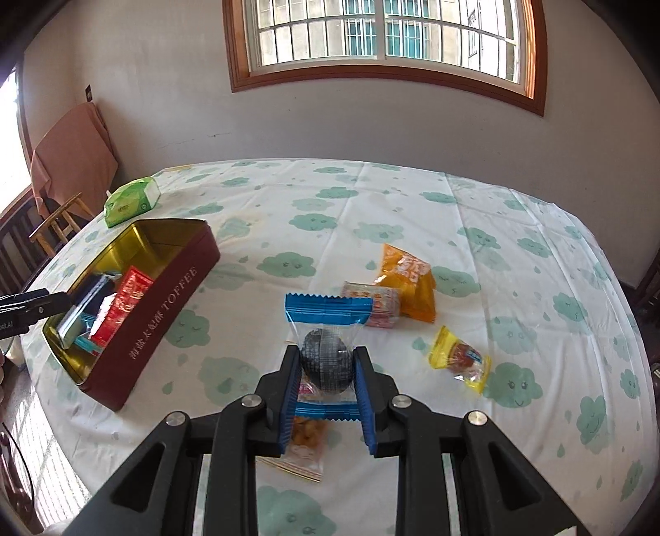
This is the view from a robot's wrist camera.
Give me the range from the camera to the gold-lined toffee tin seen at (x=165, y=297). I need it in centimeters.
The gold-lined toffee tin seen at (x=165, y=297) sits about 21.7 centimeters away.
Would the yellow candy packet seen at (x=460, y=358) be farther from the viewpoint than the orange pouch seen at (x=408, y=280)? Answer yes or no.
No.
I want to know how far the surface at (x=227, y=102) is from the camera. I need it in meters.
1.060 meters or so.
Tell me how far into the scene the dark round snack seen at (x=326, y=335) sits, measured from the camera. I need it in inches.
It's 4.5 inches away.
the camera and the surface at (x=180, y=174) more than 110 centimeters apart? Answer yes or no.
No.
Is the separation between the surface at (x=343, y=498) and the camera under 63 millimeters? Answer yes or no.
No.
